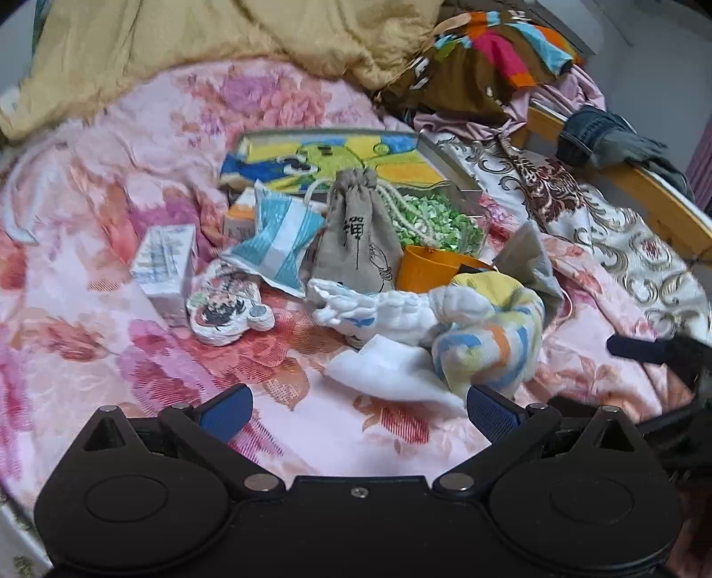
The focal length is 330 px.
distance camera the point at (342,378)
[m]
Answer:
Approx. 0.20 m
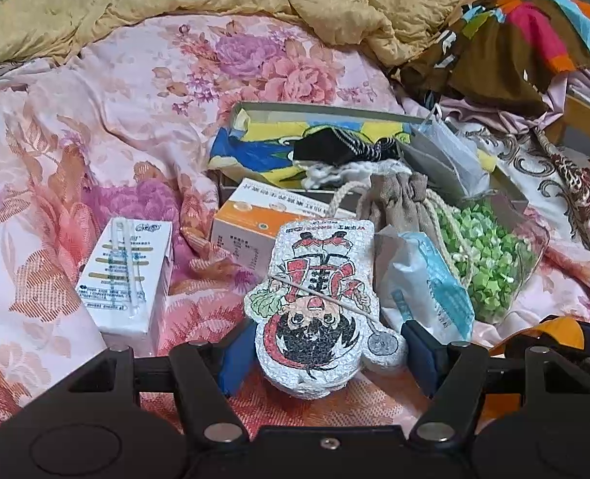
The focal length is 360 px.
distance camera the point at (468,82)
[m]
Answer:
Approx. 0.56 m
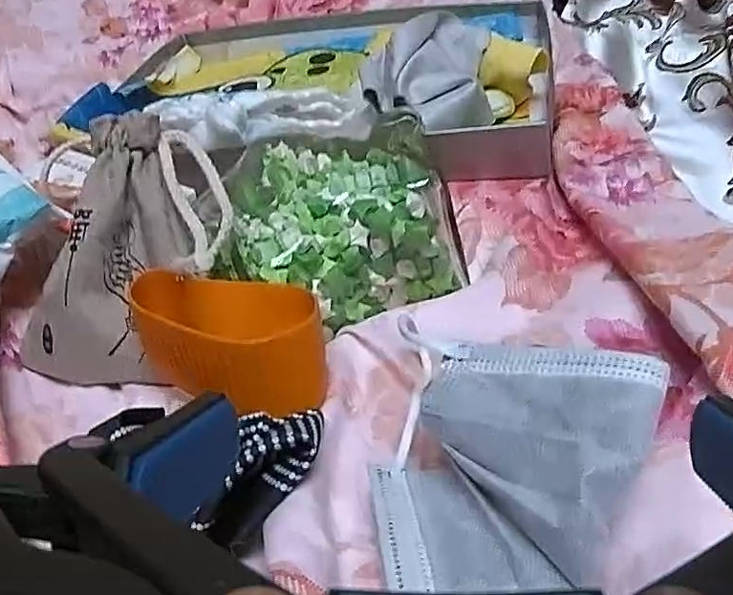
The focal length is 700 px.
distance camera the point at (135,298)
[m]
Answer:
Approx. 0.31 m
